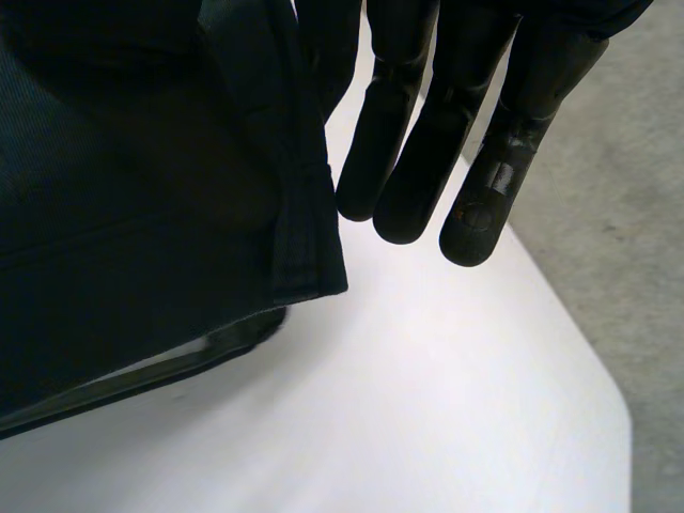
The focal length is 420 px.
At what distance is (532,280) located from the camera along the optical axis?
1.906ft

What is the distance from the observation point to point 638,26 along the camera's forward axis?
0.486 m

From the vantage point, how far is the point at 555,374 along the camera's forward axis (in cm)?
50.7

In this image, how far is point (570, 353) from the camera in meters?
0.556

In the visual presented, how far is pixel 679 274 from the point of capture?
0.529 metres

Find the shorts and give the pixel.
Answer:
[138,192]

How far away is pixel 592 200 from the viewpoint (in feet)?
1.839

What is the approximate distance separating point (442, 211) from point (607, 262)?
25.8cm

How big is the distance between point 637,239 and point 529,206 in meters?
0.139

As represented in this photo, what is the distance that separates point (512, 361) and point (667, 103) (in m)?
0.356

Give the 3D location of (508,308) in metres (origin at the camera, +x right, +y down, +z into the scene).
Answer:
(0.205, 0.067, 0.507)

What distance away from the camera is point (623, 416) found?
1.916 feet

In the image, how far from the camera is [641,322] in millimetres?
567

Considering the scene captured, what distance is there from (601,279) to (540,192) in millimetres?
146

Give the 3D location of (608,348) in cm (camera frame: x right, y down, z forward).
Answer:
(38.8, 13.8, 59.8)
